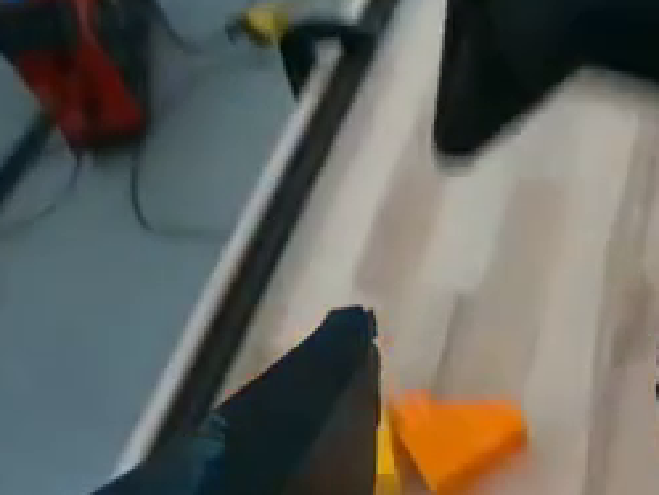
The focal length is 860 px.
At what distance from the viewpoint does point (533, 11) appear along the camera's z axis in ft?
0.57

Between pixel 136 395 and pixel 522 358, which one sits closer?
pixel 522 358

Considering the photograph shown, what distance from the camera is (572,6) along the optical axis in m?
0.17

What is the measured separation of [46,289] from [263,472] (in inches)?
68.98

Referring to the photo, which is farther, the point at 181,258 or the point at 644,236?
the point at 181,258

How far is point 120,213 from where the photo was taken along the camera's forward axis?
1799mm

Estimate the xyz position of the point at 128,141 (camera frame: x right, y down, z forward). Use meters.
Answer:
(-0.424, -0.230, 1.904)

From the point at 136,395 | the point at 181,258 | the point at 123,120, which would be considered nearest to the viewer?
the point at 136,395

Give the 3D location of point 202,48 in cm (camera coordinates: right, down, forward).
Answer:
(-28.9, -46.3, 202.6)

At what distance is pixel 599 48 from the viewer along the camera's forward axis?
6.82 inches

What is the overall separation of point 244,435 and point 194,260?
1.64 meters

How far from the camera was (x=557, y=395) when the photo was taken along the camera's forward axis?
0.50 meters

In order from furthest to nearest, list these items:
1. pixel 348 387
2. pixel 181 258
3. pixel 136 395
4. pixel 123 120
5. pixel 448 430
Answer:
pixel 123 120 → pixel 181 258 → pixel 136 395 → pixel 448 430 → pixel 348 387

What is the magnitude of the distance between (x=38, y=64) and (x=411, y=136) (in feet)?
3.96

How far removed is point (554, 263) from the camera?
54.9cm

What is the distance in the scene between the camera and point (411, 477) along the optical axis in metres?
0.50

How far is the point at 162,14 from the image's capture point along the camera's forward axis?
2.12m

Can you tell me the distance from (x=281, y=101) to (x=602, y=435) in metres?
1.47

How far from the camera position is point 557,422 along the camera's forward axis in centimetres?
49.3

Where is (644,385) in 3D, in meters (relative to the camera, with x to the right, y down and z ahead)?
(0.186, 0.082, 0.491)

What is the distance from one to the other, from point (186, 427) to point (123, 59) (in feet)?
4.55

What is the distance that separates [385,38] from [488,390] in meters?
0.32

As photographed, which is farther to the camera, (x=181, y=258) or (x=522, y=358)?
(x=181, y=258)
